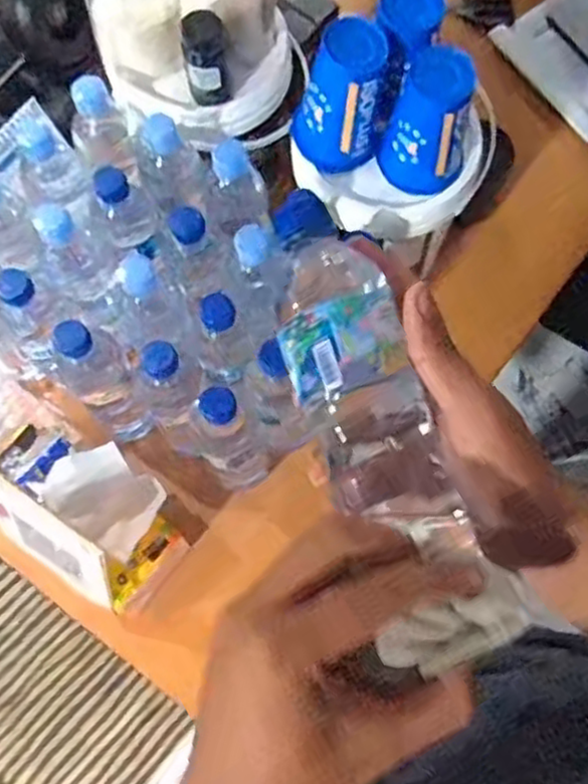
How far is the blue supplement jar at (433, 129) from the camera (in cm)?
69.1
